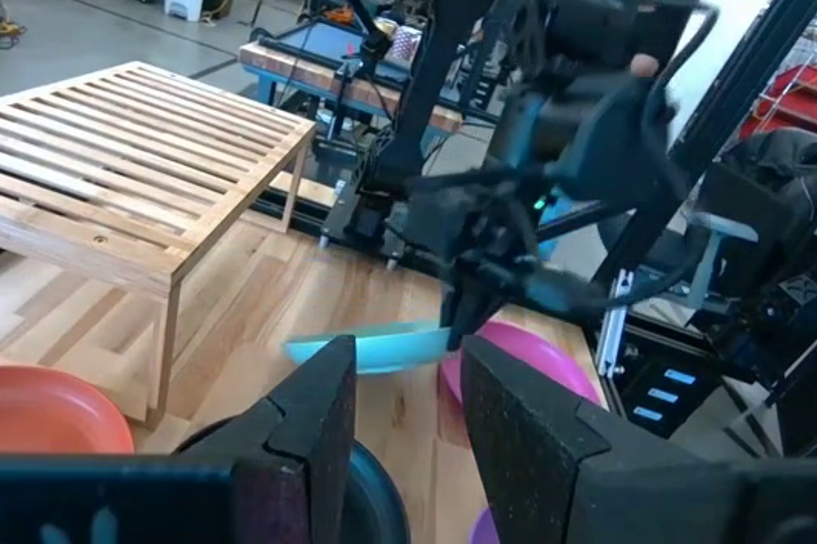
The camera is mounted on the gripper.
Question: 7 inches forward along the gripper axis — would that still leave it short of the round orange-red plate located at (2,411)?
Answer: Yes.

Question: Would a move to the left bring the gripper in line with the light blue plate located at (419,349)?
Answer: No.

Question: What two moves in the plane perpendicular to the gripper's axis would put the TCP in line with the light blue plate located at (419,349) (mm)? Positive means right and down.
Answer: [29, 139]

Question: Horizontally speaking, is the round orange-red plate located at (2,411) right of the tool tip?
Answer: No.

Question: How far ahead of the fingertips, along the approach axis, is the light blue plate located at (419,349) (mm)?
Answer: 257

